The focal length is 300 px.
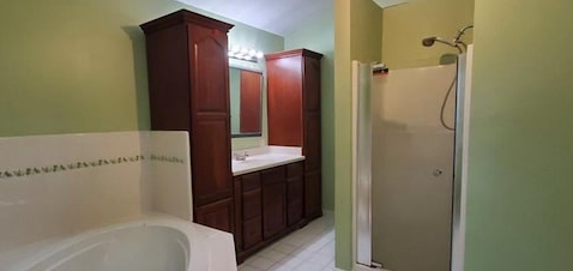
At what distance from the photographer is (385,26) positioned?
3021 mm

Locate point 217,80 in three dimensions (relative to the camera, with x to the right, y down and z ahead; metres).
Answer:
(-0.55, -0.43, 2.29)

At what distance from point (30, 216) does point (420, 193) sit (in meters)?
2.61

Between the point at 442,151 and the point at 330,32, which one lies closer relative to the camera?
the point at 442,151

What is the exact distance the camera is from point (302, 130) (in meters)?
3.42

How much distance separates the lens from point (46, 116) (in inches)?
68.2

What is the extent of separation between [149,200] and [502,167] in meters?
2.46

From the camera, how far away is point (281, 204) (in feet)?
9.93

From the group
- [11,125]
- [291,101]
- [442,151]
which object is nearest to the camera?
[11,125]

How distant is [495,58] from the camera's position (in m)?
1.84

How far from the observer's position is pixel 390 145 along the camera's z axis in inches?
91.7

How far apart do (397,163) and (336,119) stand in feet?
1.83

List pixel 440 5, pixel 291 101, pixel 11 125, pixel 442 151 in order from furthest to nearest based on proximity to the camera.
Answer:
pixel 291 101 > pixel 440 5 > pixel 442 151 > pixel 11 125

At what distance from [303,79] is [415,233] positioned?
193 cm

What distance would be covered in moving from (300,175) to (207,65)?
1678 mm

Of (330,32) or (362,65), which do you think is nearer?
(362,65)

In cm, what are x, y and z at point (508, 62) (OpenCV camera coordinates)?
(122, -40, 181)

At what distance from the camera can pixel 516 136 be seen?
1799 mm

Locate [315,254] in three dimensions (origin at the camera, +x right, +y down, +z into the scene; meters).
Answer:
(0.26, 1.11, 2.74)

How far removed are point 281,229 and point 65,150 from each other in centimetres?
206

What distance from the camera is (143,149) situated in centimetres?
232

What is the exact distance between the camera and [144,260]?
1906 mm

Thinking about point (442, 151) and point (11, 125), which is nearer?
point (11, 125)
